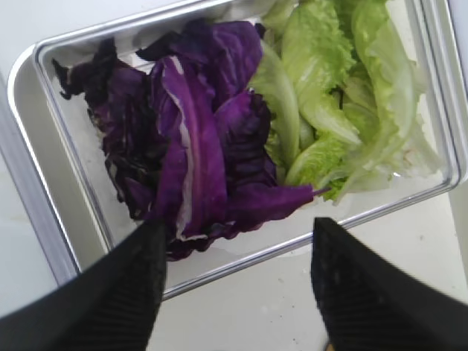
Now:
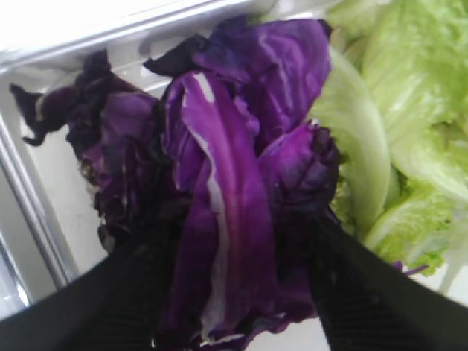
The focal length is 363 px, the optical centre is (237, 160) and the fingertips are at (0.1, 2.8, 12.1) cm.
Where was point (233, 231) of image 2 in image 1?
[196, 158]
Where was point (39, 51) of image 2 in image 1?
[69, 37]
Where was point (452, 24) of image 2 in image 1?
[328, 22]
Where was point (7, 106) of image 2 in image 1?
[50, 72]
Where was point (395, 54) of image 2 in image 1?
[298, 43]
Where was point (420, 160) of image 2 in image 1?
[321, 115]
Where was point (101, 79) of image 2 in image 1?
[109, 56]
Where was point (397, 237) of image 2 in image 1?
[311, 170]
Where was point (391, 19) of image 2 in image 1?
[294, 21]
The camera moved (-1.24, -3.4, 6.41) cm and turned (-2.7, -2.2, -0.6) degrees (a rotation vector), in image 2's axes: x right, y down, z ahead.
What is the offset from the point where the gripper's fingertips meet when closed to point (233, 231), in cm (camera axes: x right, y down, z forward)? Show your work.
Match in image 1: (196, 158)
Lens distortion: small
Without the rotation = (196, 158) rotated by (2.7, 2.2, 0.6) degrees = (210, 141)
Shift in y = 141 - 231 = -90 px
Pixels from centre = 141 - 160 = -19 px
Depth = (focal length * move down - pixels from centre * move ahead) / shift = (363 * (-3.4) - (-19) * 6.41) / (-90) = (-1234.2 - (-121.79)) / (-90) = -1112.41 / (-90) = 12.4 cm
Right of the camera = (x - centre x) * depth / focal length = (233 - 237) * 12.4 / 363 = -0.1 cm
Down from the camera = (y - centre y) * depth / focal length = (231 - 160) * 12.4 / 363 = 2.4 cm
Offset = (right, down, depth) - fingertips = (-0.1, 2.4, 12.4) - (0.1, 2.8, 12.1) = (-0.2, -0.4, 0.3) cm
Between the fingers? yes
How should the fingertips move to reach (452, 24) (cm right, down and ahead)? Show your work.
Match in image 1: (328, 22)
Lens distortion: small
Without the rotation = (328, 22) rotated by (2.7, 2.2, 0.6) degrees = (346, 2)
Shift in x = 346 - 452 = -106 px
Pixels from centre = 346 - 237 = 109 px
Depth = (focal length * move right - pixels from centre * move ahead) / shift = (363 * (-1.24) - 109 * 6.41) / (-106) = (-450.12 - 698.69) / (-106) = -1148.81 / (-106) = 10.8 cm
Right of the camera = (x - centre x) * depth / focal length = (452 - 237) * 10.8 / 363 = 6.4 cm
Down from the camera = (y - centre y) * depth / focal length = (24 - 160) * 10.8 / 363 = -4.0 cm
Offset = (right, down, depth) - fingertips = (6.4, -4.0, 10.8) - (0.1, 2.8, 12.1) = (6.3, -6.8, -1.3) cm
Between the fingers? no
